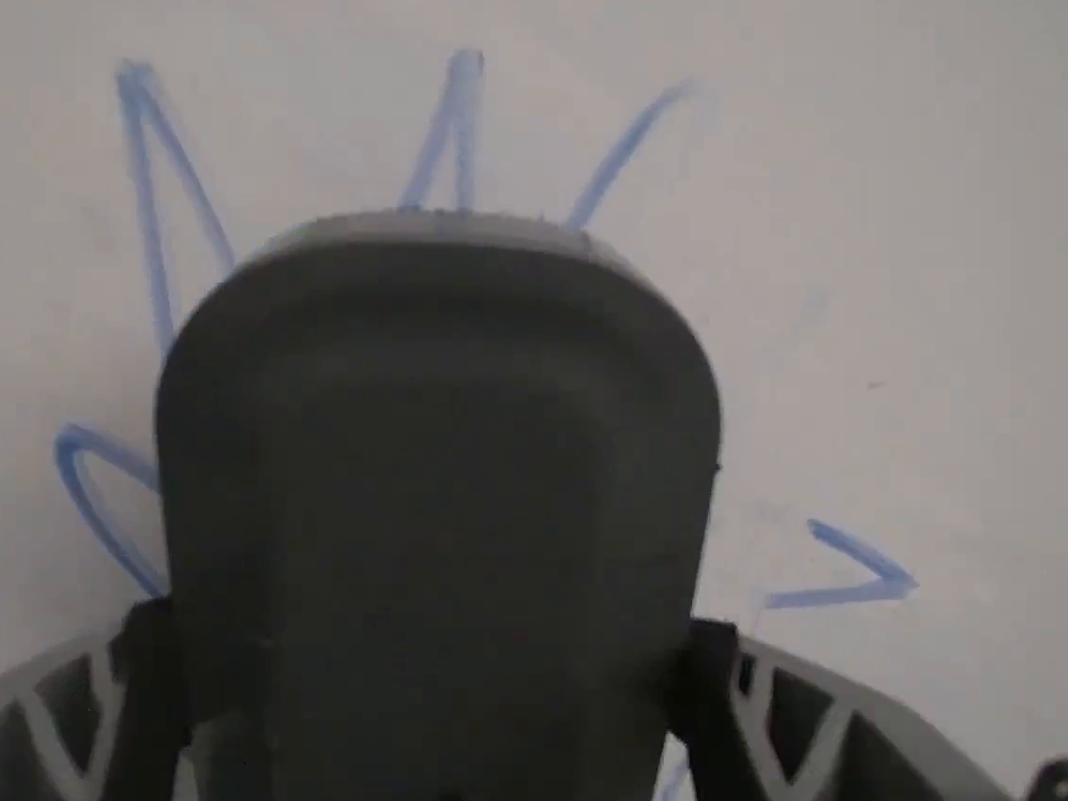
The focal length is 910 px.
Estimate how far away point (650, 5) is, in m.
0.13
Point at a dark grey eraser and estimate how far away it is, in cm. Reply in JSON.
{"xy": [434, 444], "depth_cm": 9.6}
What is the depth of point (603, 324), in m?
0.09
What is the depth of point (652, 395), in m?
0.10
